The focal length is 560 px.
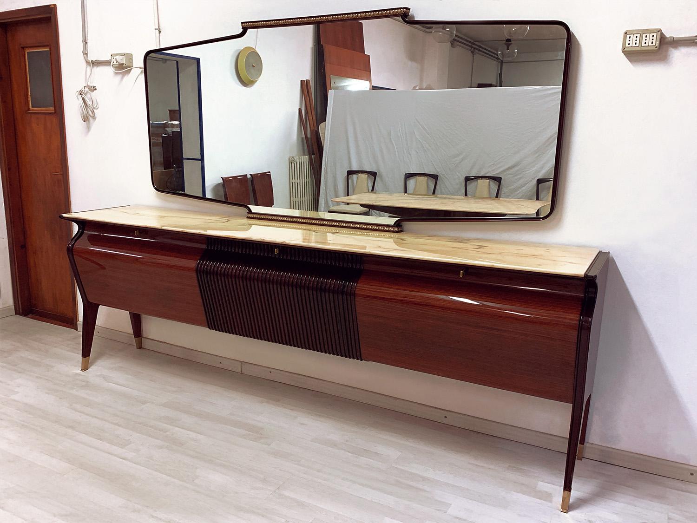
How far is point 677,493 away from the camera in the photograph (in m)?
2.12

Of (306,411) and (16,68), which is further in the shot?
(16,68)

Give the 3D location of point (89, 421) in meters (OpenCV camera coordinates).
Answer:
(-1.21, 0.75, 2.61)

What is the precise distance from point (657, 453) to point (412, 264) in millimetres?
1243

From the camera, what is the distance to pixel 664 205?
2.04 m

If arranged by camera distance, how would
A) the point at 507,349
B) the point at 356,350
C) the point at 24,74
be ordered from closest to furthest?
the point at 507,349
the point at 356,350
the point at 24,74

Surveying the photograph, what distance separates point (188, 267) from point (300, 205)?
599mm

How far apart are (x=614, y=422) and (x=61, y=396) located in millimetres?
2615

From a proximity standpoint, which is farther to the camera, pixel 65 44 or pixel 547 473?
pixel 65 44

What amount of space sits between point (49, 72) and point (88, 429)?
91.8 inches

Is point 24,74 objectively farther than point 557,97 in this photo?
Yes

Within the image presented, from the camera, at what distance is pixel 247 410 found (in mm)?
2721

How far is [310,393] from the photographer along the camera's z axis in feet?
9.46

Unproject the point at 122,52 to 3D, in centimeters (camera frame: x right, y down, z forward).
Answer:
(-128, -118, 314)

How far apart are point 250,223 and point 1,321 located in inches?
96.1

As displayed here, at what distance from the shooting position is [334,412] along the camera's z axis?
2.70 m

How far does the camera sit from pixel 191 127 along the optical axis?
2.93 meters

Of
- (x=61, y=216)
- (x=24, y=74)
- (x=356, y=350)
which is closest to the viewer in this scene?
(x=356, y=350)

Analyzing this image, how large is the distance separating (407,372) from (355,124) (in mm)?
1173

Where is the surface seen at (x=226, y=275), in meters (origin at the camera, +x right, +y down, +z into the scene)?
(-0.55, 0.06, 2.52)

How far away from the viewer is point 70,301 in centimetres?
381

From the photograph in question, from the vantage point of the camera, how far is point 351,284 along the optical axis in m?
2.23

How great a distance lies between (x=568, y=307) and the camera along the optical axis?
1850 mm
